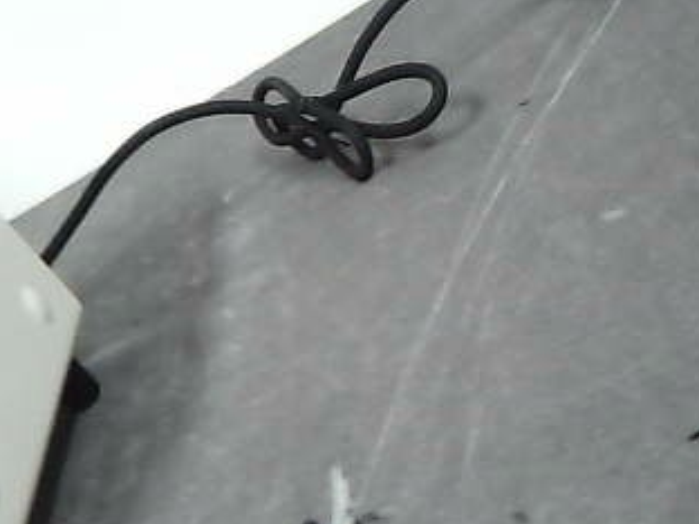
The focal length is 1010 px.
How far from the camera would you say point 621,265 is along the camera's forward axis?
1.133ft

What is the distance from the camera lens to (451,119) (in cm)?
51.1

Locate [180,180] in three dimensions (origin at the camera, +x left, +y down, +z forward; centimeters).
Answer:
(10.9, -5.3, 65.7)

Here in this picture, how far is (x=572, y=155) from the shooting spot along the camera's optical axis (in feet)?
1.379

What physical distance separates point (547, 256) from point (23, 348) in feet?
0.714

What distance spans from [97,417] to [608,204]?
0.247 metres

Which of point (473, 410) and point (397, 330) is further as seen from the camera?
point (397, 330)

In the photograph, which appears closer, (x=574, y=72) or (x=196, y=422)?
(x=196, y=422)

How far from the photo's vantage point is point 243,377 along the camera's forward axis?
421 millimetres

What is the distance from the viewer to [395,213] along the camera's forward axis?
0.465 meters

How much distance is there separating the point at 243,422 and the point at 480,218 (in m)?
0.128

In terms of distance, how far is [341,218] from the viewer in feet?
1.607

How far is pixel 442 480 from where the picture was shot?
30.9 centimetres

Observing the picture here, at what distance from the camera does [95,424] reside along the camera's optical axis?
458mm

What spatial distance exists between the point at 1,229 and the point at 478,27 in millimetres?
288

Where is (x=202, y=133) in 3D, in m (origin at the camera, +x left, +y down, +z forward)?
(0.102, -0.089, 0.710)

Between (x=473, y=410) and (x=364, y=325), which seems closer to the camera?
(x=473, y=410)

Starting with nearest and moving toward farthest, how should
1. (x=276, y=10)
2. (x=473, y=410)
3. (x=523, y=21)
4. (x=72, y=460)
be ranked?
(x=473, y=410), (x=72, y=460), (x=523, y=21), (x=276, y=10)

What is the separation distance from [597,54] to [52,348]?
0.923 feet

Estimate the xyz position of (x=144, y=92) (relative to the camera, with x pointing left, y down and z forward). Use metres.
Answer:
(0.152, -0.125, 0.763)

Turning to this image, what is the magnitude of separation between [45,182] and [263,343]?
1.379 feet

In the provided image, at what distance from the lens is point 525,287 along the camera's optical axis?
0.366 metres

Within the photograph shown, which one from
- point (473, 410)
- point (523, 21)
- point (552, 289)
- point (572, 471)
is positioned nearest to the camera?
point (572, 471)
